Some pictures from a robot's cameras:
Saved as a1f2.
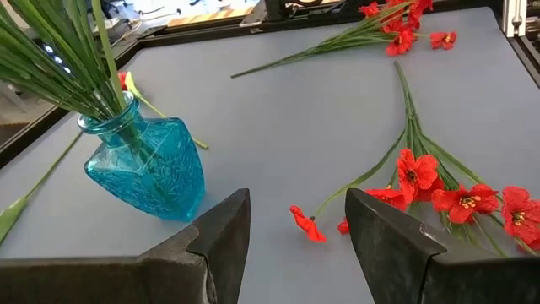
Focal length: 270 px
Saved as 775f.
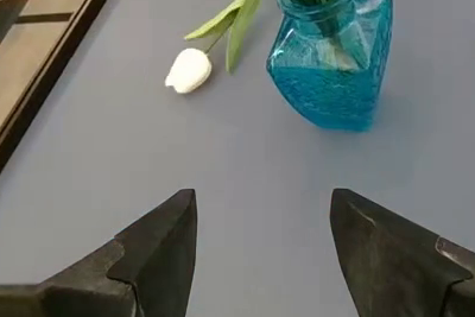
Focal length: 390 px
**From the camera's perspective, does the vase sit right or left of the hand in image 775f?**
right

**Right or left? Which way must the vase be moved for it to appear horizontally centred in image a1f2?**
right

